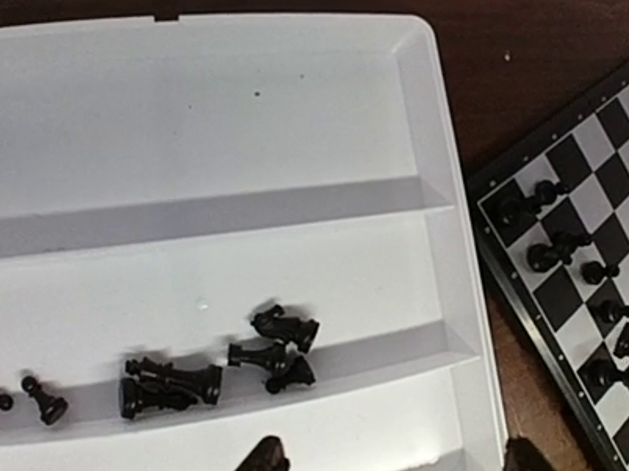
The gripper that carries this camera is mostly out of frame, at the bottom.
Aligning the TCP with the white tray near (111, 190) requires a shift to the left.
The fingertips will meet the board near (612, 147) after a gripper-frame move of 15.5 cm to the right, 3.2 cm down and 27.6 cm forward.
